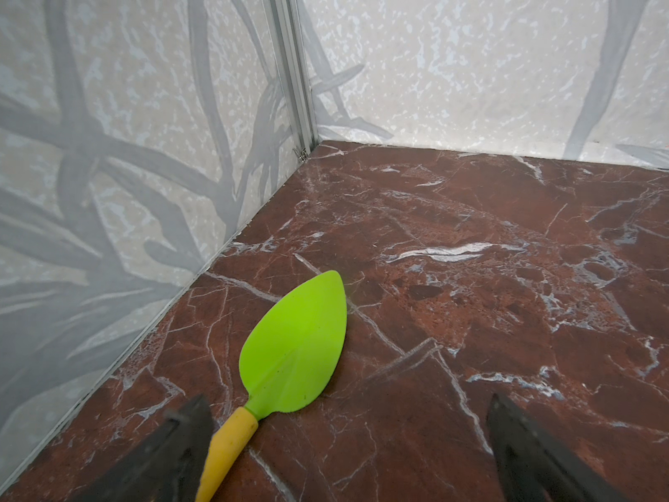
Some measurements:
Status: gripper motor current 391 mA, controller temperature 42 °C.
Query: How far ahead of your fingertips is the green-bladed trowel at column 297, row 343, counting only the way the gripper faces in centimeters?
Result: 9.4 centimetres forward.
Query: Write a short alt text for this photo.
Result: A toy-like trowel with a bright green blade and a yellow handle lies on a reddish-brown marbled surface.
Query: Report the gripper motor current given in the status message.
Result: The gripper motor current is 391 mA.
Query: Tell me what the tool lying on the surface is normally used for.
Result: It is normally used for digging and scooping soil or sand.
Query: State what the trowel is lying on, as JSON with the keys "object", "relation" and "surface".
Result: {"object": "trowel", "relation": "on", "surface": "reddish-brown marbled surface"}
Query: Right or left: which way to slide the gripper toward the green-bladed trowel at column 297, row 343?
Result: The answer is left.
